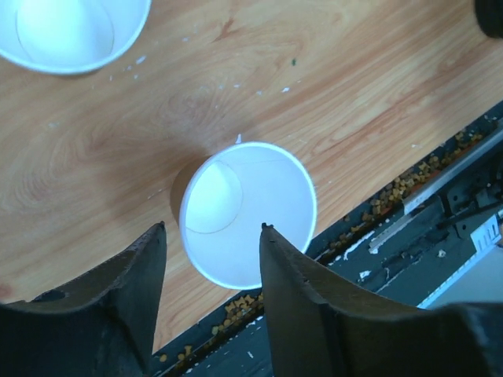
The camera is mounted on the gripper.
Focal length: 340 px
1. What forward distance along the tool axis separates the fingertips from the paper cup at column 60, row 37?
about 0.148 m
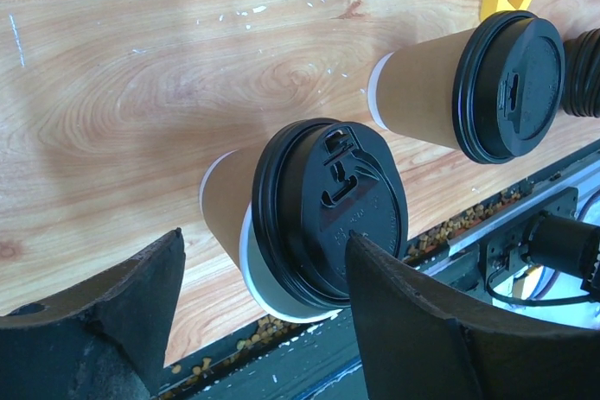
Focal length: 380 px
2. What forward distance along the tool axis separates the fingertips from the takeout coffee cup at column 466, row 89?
about 0.093 m
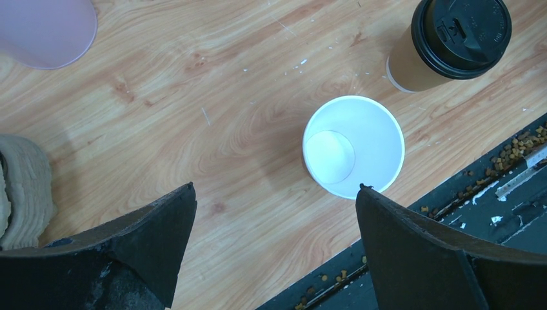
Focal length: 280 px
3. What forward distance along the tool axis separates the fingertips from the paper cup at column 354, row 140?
about 0.131 m
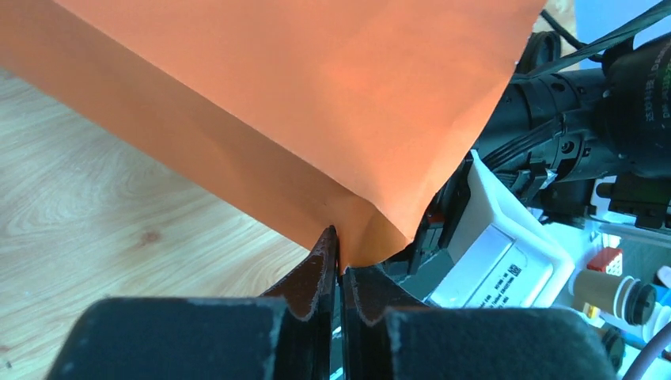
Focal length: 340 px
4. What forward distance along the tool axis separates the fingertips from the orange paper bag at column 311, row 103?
about 0.020 m
